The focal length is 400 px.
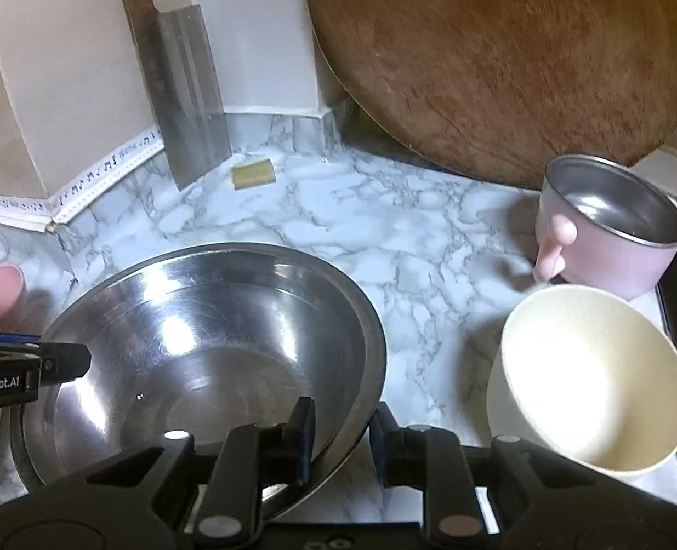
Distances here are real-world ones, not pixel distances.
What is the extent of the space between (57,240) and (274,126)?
0.883ft

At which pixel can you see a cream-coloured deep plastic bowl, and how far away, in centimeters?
[592, 380], 22.3 centimeters

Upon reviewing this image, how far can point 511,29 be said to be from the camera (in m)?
0.29

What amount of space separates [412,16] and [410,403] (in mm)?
326

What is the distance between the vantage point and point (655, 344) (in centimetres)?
17.9

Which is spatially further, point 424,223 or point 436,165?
point 436,165

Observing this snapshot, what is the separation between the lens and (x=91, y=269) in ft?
1.11

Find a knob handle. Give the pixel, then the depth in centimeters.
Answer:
(561, 231), 22.1 centimeters

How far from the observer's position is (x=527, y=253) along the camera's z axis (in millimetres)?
324

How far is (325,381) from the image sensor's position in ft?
0.61

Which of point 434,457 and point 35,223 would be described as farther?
point 35,223

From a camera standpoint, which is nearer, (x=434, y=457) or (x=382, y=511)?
(x=434, y=457)

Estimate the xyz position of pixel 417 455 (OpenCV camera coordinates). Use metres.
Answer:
(0.019, 0.043, 0.091)

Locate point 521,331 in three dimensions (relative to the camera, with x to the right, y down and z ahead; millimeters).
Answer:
(98, 29, 202)

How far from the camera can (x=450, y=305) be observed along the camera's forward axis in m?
0.28

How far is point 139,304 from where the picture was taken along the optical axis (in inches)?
8.41

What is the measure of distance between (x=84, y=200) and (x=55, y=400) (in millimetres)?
231

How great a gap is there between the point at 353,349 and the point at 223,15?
0.41m

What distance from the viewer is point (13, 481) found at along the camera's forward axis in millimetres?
179

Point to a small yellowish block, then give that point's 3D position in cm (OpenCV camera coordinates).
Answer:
(255,175), at (-8.8, -10.7, 42.0)
